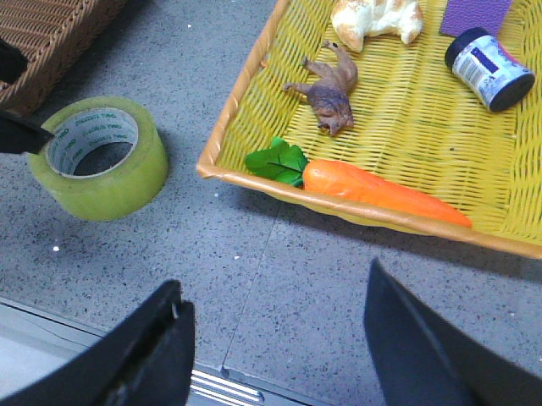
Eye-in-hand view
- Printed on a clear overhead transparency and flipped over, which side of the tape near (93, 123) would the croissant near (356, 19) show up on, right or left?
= left
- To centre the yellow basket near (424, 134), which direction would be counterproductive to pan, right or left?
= left
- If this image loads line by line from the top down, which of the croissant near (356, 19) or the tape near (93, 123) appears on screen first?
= the croissant
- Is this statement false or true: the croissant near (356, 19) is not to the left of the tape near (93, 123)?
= true
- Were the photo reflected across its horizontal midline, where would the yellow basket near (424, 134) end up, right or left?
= right
